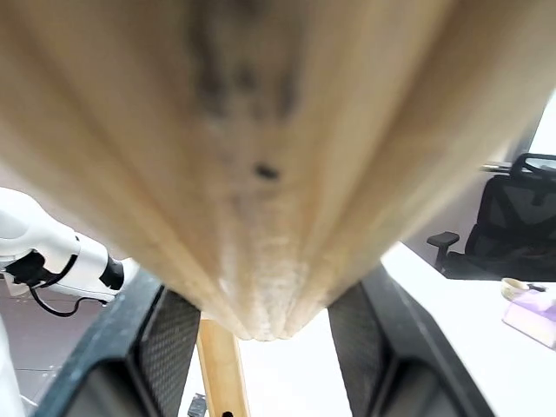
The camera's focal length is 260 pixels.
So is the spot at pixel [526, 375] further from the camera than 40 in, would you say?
No.
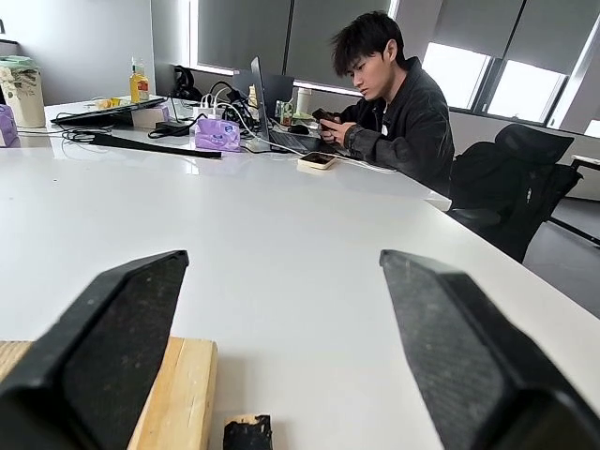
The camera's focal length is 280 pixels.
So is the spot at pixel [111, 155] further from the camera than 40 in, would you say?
No.
